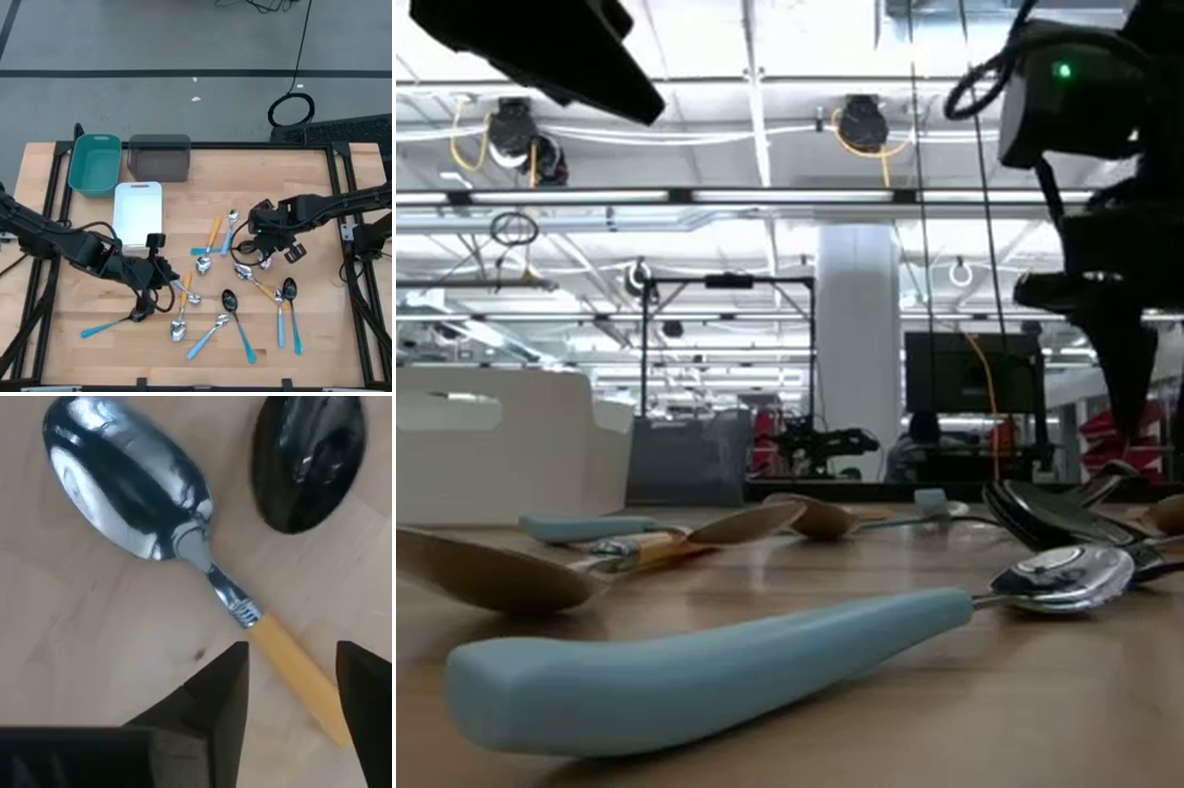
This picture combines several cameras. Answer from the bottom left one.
depth of the orange-handled spoon at (142, 495): 5 in.
greater camera distance (pixel (284, 599), pixel (101, 433)): Pixel (284, 599).
closer: pixel (358, 596) or pixel (188, 472): Pixel (188, 472).
Euclidean distance pixel (101, 433) to pixel (284, 599): 4 in.
the orange-handled spoon at (142, 495) to pixel (358, 596) dist: 4 in.
distance from camera to pixel (161, 479): 5 in.
